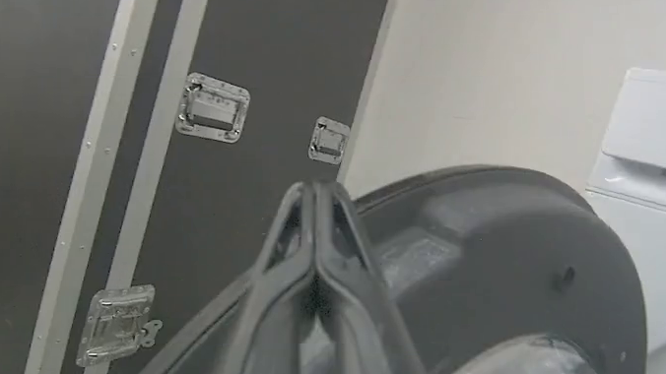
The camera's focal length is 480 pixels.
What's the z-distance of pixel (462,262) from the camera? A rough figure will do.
21 centimeters

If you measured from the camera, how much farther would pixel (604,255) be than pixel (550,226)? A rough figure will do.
5 centimeters

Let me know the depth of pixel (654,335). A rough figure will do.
45 centimeters

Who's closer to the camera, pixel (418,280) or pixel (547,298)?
pixel (418,280)

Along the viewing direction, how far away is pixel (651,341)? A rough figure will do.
45 centimeters

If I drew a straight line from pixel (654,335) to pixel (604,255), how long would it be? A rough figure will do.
23 centimeters

